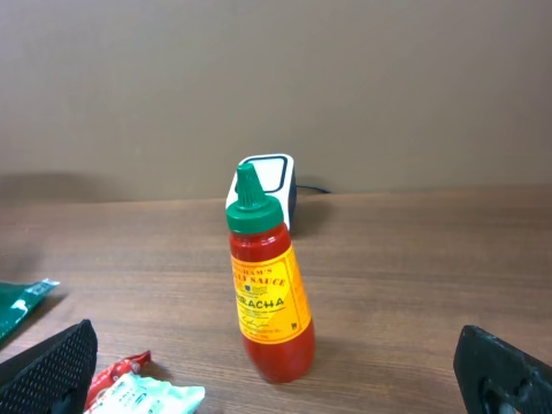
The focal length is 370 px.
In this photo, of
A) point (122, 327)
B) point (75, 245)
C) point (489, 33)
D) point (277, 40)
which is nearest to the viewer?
point (122, 327)

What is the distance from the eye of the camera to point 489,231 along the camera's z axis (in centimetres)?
46.7

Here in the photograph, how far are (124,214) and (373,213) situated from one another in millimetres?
454

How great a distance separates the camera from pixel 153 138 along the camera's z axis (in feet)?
2.25

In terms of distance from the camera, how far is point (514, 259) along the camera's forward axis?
1.344ft

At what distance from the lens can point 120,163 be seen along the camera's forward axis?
2.388 ft

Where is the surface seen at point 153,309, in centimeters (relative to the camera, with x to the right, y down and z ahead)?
(-14.0, 11.7, 42.5)

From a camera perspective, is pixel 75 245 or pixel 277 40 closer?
pixel 277 40

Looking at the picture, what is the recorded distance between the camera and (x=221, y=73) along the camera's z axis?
0.60 m

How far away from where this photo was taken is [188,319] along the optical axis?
401 mm

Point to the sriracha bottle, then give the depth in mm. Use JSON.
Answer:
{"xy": [269, 289], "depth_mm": 269}

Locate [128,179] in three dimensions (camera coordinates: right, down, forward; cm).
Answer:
(-29.4, -5.4, 74.0)

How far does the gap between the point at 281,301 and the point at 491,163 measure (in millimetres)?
454

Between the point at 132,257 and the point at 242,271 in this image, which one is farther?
the point at 132,257

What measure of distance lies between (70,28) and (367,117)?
20.48 inches

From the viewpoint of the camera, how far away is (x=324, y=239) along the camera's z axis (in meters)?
0.51

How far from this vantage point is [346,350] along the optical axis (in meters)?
0.33

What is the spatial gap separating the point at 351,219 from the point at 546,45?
13.38 inches
